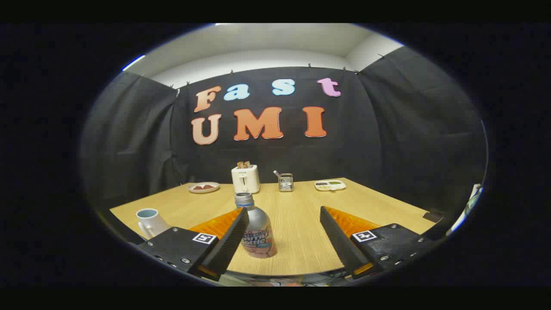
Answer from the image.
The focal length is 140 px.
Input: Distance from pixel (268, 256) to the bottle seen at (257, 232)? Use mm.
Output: That's roughly 88 mm.
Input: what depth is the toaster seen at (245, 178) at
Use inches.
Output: I'd estimate 25.6 in.
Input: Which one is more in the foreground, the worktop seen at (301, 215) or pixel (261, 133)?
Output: Pretty sure it's the worktop seen at (301, 215).
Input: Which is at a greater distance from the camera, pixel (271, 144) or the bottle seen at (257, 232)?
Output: That would be pixel (271, 144).
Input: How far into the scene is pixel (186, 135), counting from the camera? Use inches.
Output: I'd say 37.9 in.
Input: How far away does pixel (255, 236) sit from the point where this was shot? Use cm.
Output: Its depth is about 18.0 cm.
